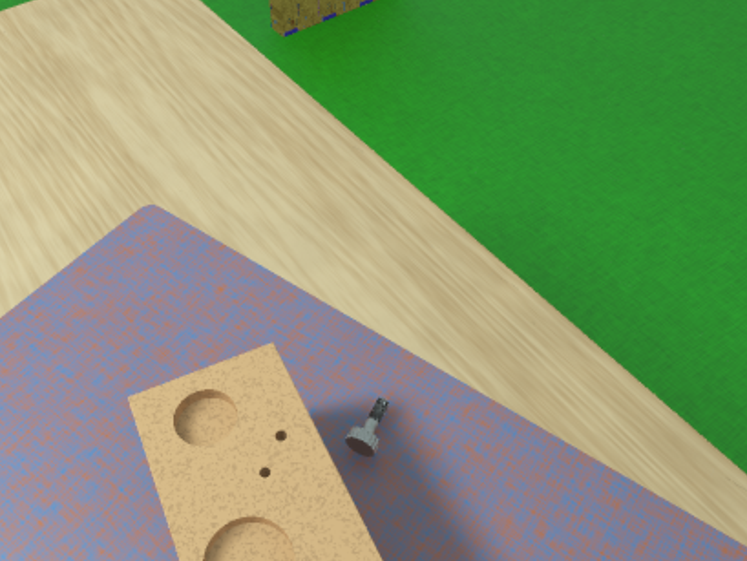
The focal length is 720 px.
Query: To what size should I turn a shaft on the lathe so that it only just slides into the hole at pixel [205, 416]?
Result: Around 3.2 cm.
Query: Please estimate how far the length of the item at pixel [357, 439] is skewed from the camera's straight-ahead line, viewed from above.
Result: Around 23°.
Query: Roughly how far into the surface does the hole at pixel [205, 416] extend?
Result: Around 0.9 cm.
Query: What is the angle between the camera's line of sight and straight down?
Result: Around 40°.
